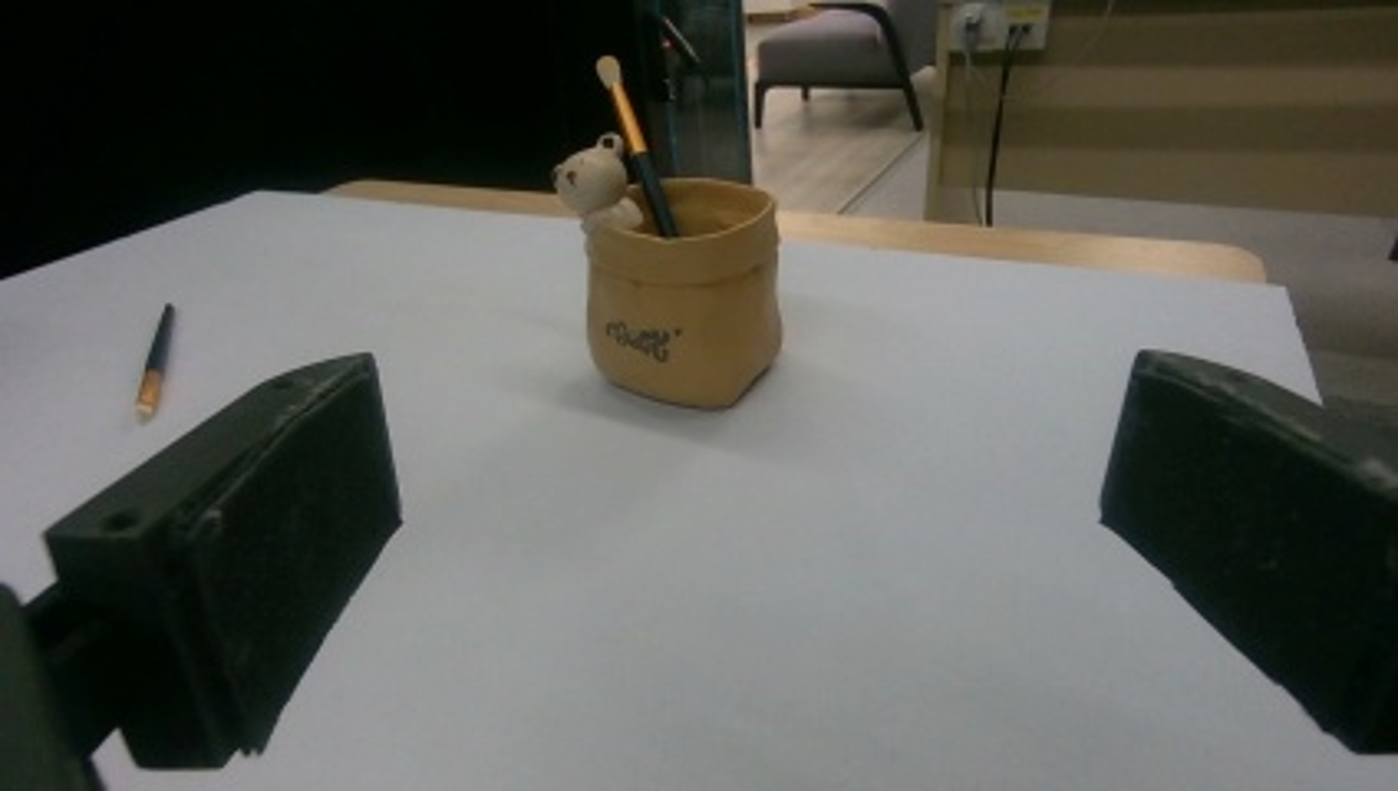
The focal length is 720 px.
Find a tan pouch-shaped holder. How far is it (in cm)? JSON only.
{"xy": [680, 291], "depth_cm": 27.2}
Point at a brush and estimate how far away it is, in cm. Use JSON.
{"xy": [608, 70], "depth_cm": 31.4}
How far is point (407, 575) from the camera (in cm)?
23.9
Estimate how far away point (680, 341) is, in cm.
28.3
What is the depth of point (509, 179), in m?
1.60
